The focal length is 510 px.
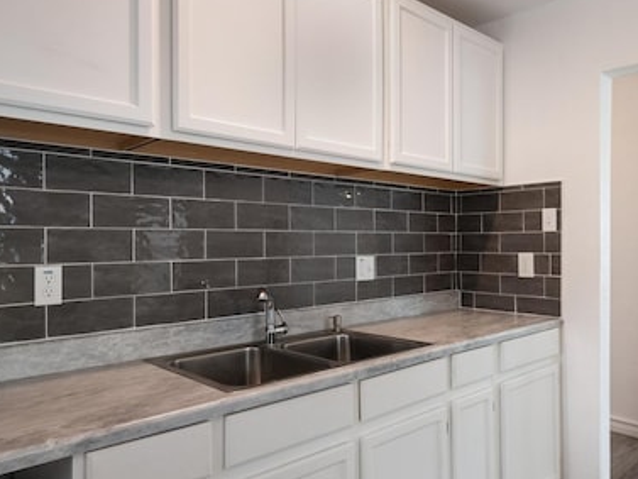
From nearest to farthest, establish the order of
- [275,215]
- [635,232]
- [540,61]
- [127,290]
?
1. [127,290]
2. [275,215]
3. [540,61]
4. [635,232]

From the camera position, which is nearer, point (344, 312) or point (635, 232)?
point (344, 312)

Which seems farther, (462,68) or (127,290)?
(462,68)

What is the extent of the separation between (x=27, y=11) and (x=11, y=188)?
0.52 metres

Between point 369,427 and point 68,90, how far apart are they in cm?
129

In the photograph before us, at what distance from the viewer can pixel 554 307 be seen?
247 centimetres

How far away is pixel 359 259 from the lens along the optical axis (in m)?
2.46

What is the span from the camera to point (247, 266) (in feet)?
6.79

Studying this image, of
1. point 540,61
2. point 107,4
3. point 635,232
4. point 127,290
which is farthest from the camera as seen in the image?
point 635,232

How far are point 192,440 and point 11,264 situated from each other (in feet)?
2.57

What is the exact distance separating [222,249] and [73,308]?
539mm

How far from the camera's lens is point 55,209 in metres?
1.65

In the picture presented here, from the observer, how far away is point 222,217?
200 centimetres

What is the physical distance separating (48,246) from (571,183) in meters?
2.22

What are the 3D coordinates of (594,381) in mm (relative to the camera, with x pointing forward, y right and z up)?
(2341, 1328, -682)

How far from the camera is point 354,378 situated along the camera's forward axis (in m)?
1.59

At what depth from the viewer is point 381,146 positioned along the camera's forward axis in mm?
2086

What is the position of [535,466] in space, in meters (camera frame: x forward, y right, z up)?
(2.28, 1.01, -1.05)

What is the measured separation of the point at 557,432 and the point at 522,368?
49 centimetres

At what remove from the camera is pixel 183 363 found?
179cm

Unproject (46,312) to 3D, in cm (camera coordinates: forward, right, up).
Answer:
(163, -81, -22)

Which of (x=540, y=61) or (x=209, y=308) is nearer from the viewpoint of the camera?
(x=209, y=308)

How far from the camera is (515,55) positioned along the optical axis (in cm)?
267
